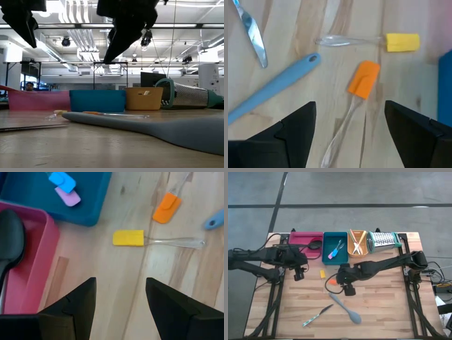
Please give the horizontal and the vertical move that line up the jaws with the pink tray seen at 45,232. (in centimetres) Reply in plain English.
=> 11.5 centimetres to the left and 0.8 centimetres up in the end effector's frame.
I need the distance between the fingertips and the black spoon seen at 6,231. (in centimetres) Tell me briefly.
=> About 27.9 centimetres straight-line.
